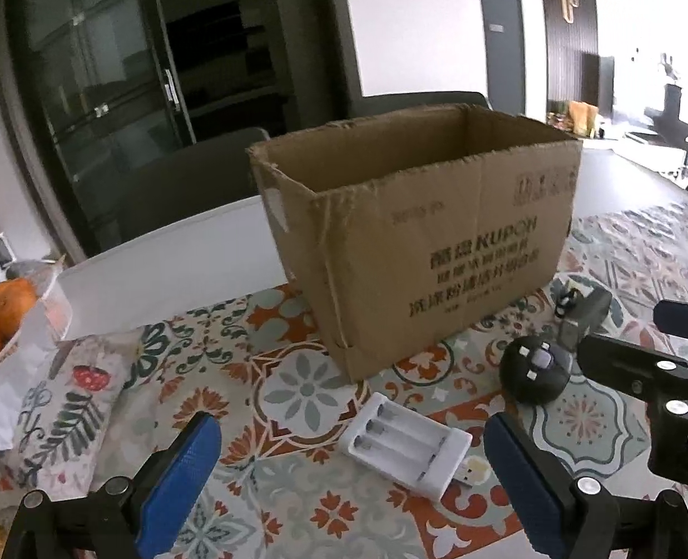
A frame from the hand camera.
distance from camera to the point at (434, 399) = 226 millimetres
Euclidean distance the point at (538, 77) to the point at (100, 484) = 3184 millimetres
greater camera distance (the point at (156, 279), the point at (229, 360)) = The point at (156, 279)
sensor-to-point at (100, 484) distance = 193 millimetres
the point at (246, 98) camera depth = 1500 millimetres
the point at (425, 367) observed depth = 250 millimetres
